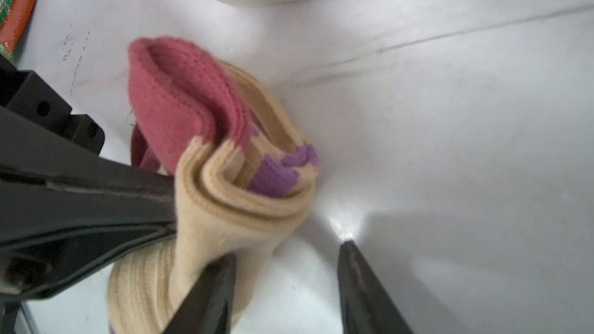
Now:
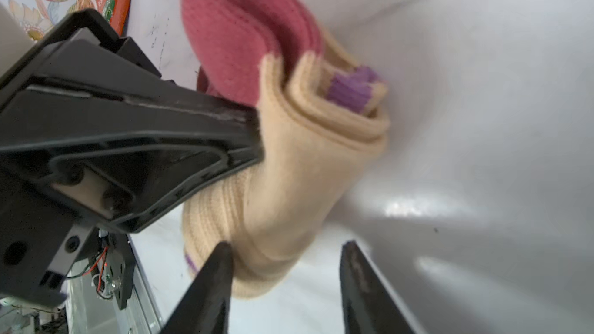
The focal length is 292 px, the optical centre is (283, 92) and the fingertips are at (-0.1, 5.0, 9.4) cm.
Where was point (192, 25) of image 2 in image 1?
[136, 101]
